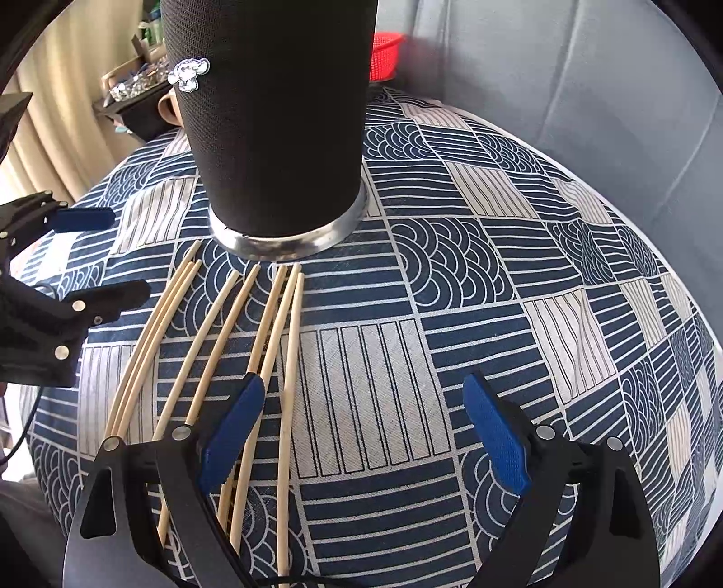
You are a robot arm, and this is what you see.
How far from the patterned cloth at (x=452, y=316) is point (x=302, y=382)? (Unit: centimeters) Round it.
Roughly 9 centimeters.
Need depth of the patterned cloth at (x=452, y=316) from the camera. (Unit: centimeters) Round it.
That's 15 centimeters.
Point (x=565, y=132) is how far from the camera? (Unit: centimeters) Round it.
I'd say 23 centimeters.
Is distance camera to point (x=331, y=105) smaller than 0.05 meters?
no
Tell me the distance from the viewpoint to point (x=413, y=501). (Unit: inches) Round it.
Roughly 4 inches.
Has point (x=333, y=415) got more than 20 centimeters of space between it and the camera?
no
